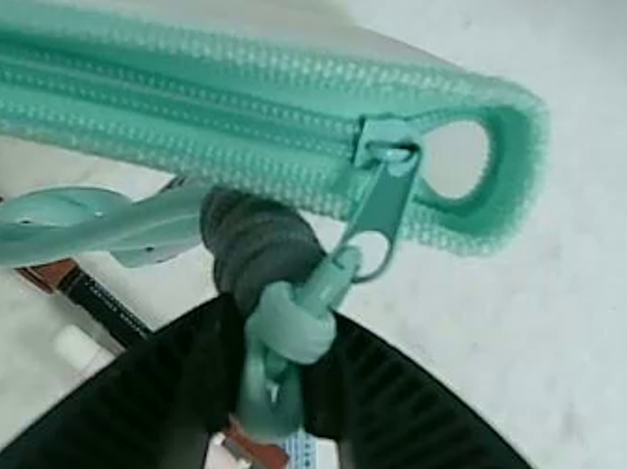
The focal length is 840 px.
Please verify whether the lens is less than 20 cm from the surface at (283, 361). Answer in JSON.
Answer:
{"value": true}
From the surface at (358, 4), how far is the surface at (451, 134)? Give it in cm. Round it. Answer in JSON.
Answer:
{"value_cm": 6}
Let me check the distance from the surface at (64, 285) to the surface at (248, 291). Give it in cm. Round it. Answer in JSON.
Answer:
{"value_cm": 17}
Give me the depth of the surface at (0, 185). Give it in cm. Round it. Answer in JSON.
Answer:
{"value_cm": 29}
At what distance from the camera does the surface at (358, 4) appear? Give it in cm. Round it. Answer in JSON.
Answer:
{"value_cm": 32}
